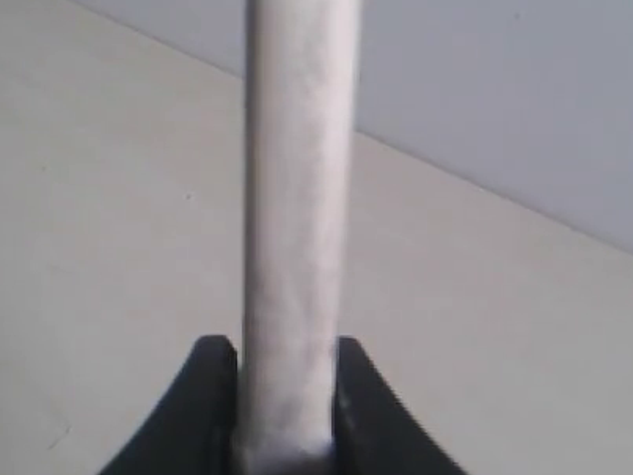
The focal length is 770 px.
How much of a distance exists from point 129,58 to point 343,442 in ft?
1.749

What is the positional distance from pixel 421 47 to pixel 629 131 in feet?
0.407

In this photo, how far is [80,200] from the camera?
0.478 metres

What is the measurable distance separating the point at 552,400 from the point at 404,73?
20.8 cm

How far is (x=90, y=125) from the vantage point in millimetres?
527

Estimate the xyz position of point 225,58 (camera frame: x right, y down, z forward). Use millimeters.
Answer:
(-68, -133, 567)

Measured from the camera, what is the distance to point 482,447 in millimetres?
385

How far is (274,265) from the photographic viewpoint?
0.264 ft

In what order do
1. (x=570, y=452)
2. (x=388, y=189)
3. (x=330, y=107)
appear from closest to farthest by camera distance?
(x=330, y=107)
(x=570, y=452)
(x=388, y=189)

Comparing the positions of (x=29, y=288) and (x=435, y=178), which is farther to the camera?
(x=435, y=178)

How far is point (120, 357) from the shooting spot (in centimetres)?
40.7

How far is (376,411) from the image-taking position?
0.095m

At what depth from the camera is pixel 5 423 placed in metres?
0.379

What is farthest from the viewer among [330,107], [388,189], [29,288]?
[388,189]

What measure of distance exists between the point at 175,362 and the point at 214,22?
26.3 cm

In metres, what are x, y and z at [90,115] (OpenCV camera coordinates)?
(-0.159, -0.085, 0.533)

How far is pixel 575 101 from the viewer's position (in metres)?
0.428

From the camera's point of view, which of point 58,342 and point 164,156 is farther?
point 164,156

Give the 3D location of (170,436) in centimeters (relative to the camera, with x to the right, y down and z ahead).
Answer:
(-1.6, 2.2, 8.8)

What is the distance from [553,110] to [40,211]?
1.016 feet

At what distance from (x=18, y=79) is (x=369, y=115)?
26.1 centimetres

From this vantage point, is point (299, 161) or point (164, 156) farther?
point (164, 156)

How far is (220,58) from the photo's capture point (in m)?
0.569
